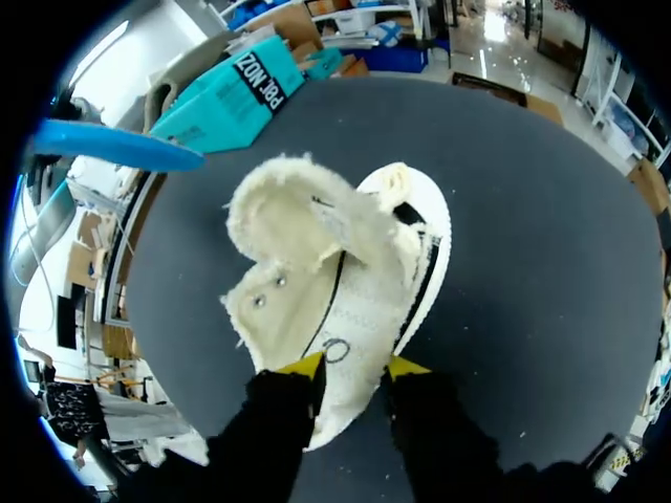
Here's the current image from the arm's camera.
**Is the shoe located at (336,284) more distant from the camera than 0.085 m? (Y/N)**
Y.

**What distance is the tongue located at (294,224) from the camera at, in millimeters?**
110 mm.

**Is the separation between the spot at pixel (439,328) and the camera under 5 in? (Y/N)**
N.

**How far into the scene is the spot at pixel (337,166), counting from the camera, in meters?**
0.248 m.

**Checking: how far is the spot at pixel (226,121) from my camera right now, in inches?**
10.1 in.

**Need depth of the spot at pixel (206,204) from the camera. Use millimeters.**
313 mm.

